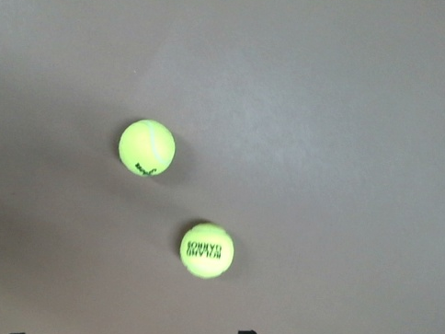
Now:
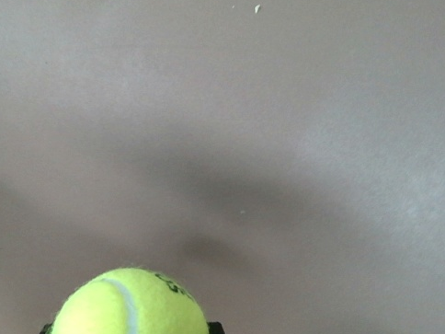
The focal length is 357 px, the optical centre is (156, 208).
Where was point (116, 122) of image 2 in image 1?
[45, 1]
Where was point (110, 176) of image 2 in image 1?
[41, 43]
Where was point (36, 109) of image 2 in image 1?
out of view
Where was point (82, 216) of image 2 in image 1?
[17, 75]
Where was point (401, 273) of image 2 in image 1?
[219, 108]
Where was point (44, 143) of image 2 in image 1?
out of view
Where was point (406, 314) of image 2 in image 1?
[221, 130]
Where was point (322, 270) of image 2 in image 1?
[181, 108]
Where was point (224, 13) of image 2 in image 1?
out of view
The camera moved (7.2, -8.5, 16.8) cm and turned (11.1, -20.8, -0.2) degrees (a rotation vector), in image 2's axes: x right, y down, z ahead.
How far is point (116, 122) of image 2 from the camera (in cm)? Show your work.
In image 1: (45, 1)
Lens distortion: small
Without the rotation = (45, 1) rotated by (-11.1, 20.8, 0.2) degrees = (182, 92)
Disparity in x = 182 - 116 = 66 px
Pixels from centre = 182 - 156 = 26 px
Depth = (focal length × move right - pixels from centre × move ahead) / disparity = (357 × 7.2 - 26 × 16.8) / 66 = (2570.4 - 436.8) / 66 = 2133.6 / 66 = 32.3 cm
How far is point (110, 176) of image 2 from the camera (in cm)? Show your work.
In image 1: (41, 43)
Lens distortion: small
Without the rotation = (41, 43) rotated by (-11.1, 20.8, 0.2) degrees = (178, 127)
Disparity in x = 178 - 110 = 68 px
Pixels from centre = 178 - 156 = 22 px
Depth = (focal length × move right - pixels from centre × move ahead) / disparity = (357 × 7.2 - 22 × 16.8) / 68 = (2570.4 - 369.6) / 68 = 2200.8 / 68 = 32.4 cm
